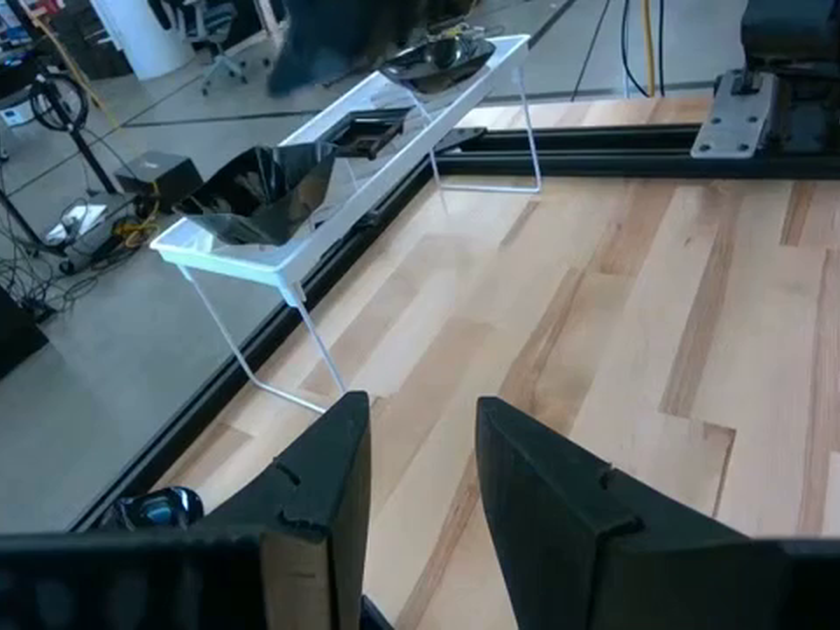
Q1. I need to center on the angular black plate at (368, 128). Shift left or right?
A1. Should be left.

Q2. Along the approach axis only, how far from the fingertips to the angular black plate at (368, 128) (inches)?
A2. 14.7 in forward.

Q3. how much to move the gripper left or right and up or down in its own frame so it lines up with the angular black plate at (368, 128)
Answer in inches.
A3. The gripper should go 0.7 in left and 1.8 in up.

